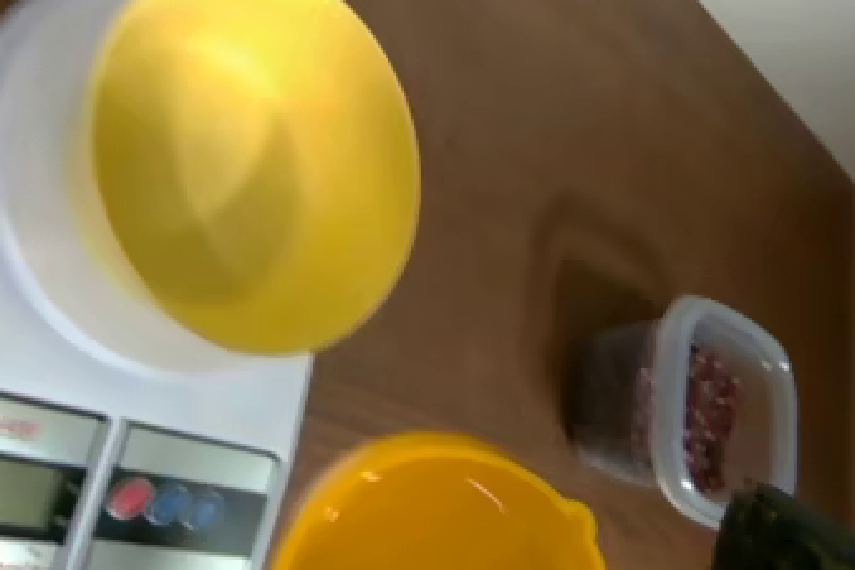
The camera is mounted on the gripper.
[request] Would translating the gripper in the image's +x direction increase its horizontal distance from the scale seen at <122, 455>?
[reply] yes
[request] Would a 34 centimeters advance of the gripper leave its fingertips short of the spot where they're even with the scale seen at <122, 455>?
[reply] no
[request] Horizontal centring check: should the blue TARE button seen at <172, 503> move left or right, with the camera held still?
[reply] right
[request] With a forward move of 20 centimeters, do the fingertips end up short of where they'd be level with the blue TARE button seen at <172, 503>?
[reply] no
